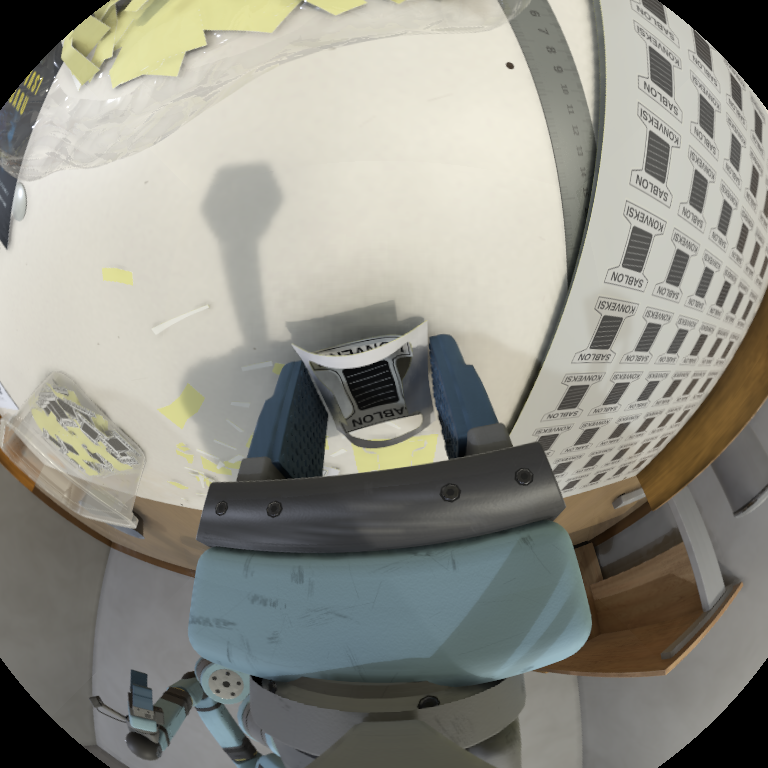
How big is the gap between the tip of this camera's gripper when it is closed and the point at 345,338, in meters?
0.03

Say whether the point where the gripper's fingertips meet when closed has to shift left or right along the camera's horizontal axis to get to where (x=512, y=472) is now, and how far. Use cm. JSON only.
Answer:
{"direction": "right", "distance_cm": 3.5}

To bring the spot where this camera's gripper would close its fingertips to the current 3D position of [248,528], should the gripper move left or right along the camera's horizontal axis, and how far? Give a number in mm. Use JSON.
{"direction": "left", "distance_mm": 29}

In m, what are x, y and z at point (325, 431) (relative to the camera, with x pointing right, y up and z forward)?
(-0.029, -0.023, 0.136)

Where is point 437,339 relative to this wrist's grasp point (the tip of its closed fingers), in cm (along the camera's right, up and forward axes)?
(2.7, 1.6, -1.8)

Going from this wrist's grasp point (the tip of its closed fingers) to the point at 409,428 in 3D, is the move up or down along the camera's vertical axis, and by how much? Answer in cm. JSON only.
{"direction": "down", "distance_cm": 3.2}

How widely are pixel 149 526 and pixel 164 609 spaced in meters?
1.68

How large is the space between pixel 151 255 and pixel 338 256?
95 millimetres

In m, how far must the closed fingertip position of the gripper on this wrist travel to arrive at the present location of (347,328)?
0.03

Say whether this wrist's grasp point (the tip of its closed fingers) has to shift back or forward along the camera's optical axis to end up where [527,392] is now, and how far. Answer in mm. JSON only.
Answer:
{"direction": "forward", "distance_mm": 42}

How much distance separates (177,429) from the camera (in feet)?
0.60

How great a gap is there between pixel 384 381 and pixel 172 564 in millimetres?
2876

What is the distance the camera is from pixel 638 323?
0.13 metres

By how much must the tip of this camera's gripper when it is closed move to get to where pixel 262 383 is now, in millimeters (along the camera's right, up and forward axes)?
(-66, -2, 25)

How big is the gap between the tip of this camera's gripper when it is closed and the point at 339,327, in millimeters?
30

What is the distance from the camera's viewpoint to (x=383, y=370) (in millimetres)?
120

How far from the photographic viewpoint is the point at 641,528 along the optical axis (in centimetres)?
102.4

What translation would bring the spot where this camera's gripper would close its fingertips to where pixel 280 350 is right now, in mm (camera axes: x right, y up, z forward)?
(-49, 15, 10)

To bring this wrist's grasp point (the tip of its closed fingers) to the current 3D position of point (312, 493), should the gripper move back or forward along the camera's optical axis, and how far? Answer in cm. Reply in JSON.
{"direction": "back", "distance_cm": 6.6}

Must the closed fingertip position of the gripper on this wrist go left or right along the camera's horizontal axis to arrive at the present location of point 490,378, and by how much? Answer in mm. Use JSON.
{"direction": "right", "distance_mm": 69}
